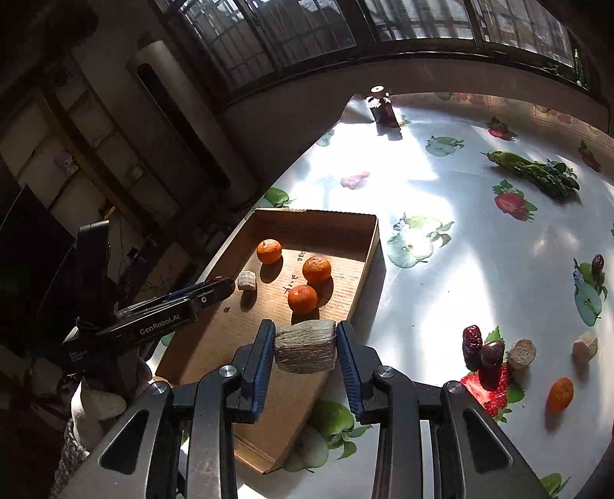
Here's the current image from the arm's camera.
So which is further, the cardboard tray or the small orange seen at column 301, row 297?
cardboard tray
